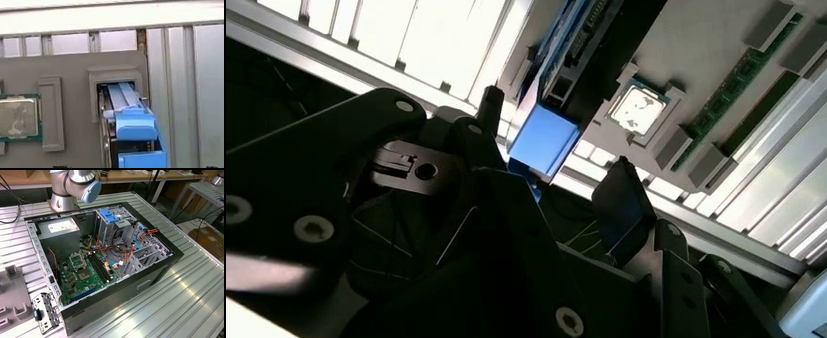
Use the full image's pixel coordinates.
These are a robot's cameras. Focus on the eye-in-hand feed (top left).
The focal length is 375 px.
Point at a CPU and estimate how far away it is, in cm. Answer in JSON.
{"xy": [18, 117], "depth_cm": 29.3}
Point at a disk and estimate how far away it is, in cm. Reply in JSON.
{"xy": [134, 144], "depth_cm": 16.0}
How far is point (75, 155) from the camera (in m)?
0.307
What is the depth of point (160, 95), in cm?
31.8
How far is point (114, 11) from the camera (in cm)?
31.5
